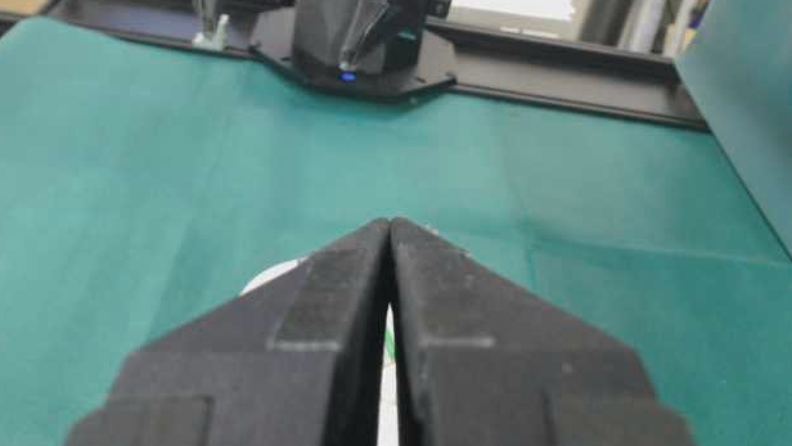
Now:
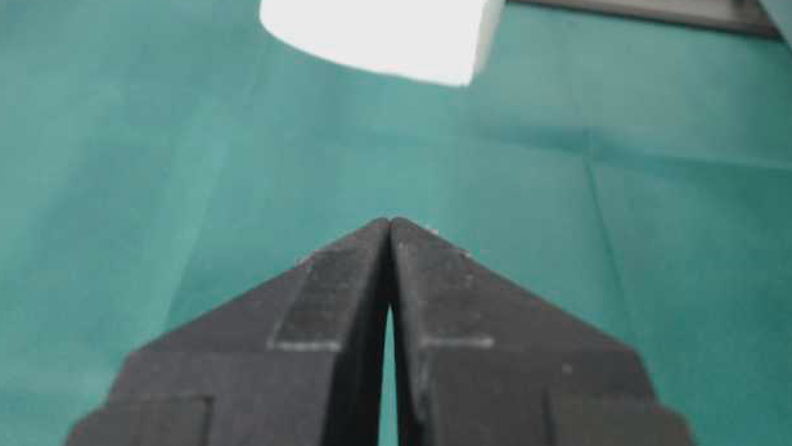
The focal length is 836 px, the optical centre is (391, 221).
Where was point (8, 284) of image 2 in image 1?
out of view
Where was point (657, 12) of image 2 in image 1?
[595, 104]
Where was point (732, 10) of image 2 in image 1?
[665, 103]
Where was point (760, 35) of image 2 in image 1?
[690, 127]
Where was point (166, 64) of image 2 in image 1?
[123, 152]
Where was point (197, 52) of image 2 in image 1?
[154, 139]
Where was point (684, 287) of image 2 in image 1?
hidden
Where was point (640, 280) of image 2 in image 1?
hidden
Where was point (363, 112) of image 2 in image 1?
[314, 200]
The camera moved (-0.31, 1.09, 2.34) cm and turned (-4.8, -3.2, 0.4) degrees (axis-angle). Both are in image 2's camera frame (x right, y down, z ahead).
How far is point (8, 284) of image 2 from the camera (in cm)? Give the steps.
Same point in image 1: out of view, so can't triangulate
Depth ≈ 42.2 cm
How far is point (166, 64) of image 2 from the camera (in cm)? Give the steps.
Same point in image 1: (123, 152)
Lens distortion: small
Without the rotation = (123, 152) rotated by (4.8, 3.2, -0.4) degrees = (170, 84)
Disparity in y = 84 − 64 = 20 px
Pixels from centre = 84 − 221 = -137 px
Depth = (focal length × move down − pixels from centre × move ahead) ÷ disparity = (836 × 1.09 − (-137) × 2.34) ÷ 20 = (911.24 − (-320.58)) ÷ 20 = 1231.82 ÷ 20 = 61.6 cm
